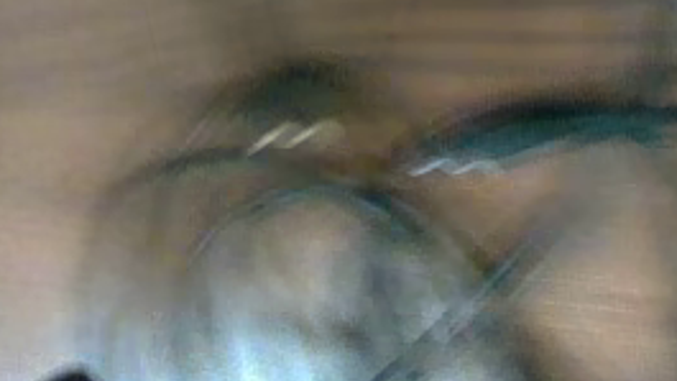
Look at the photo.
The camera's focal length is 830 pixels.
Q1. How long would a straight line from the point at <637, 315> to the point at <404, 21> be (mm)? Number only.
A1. 129

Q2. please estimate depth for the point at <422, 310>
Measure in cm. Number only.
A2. 29.6

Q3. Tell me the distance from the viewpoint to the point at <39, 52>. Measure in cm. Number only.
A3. 43.2

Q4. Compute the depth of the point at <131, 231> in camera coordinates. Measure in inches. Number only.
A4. 15.4

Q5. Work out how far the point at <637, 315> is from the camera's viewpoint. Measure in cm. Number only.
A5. 24.7

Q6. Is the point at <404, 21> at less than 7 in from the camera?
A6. No

